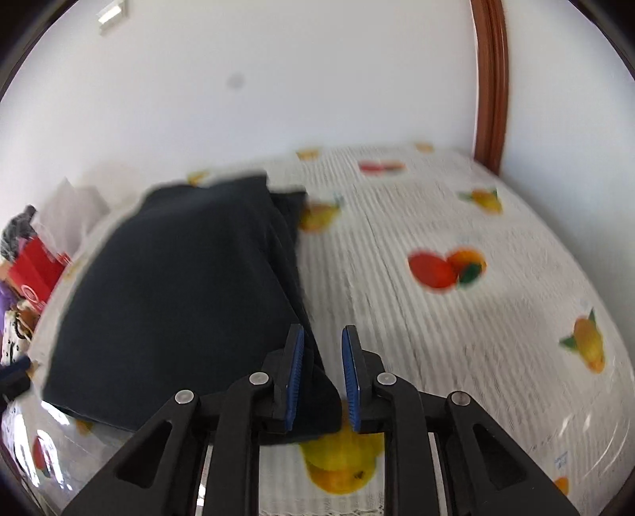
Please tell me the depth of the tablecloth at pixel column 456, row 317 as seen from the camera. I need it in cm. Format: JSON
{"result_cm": 18.3}

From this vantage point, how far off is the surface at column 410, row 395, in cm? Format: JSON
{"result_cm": 6.9}

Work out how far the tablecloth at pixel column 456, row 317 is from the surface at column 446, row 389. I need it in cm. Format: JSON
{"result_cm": 6.3}

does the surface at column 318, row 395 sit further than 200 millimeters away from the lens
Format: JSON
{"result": false}

